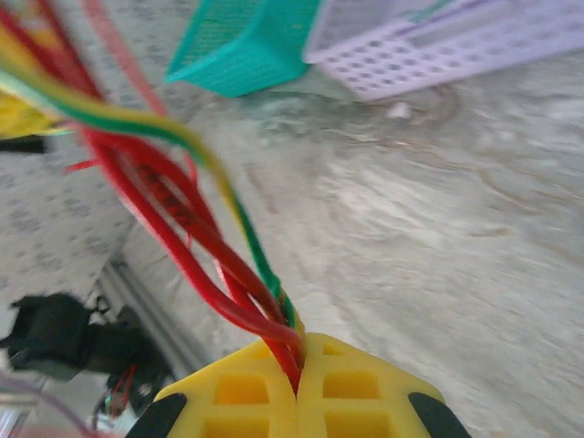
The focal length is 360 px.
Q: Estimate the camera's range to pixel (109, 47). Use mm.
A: Close to 674 mm.
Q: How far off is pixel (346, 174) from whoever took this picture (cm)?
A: Depth: 34 cm.
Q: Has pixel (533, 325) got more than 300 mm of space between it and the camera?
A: no
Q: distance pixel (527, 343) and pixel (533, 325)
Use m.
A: I get 0.01 m.
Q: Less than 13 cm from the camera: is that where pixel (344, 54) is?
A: no
